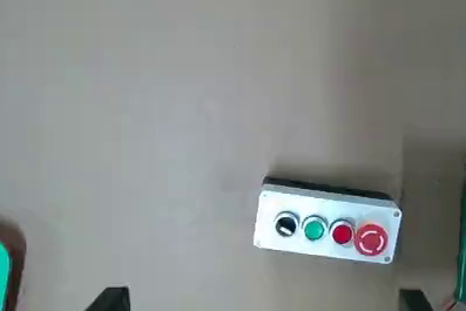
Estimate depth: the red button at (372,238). 52.3 cm.
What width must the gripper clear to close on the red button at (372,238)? 3.6 cm.
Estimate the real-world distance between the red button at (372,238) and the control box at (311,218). 7.4 cm.
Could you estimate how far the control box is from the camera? 53.3 cm.
